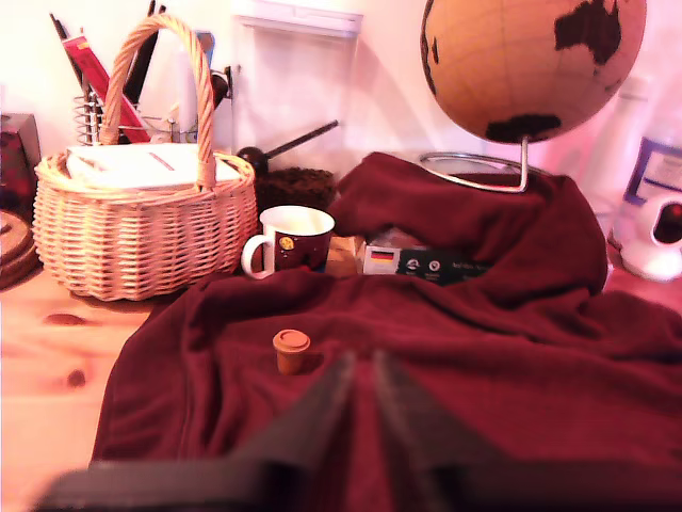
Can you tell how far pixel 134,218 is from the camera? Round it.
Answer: ~43cm
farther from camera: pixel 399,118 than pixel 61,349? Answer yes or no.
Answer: Yes
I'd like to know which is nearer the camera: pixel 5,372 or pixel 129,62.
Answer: Pixel 5,372
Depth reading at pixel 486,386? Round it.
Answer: ~43cm
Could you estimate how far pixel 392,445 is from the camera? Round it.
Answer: ~10cm
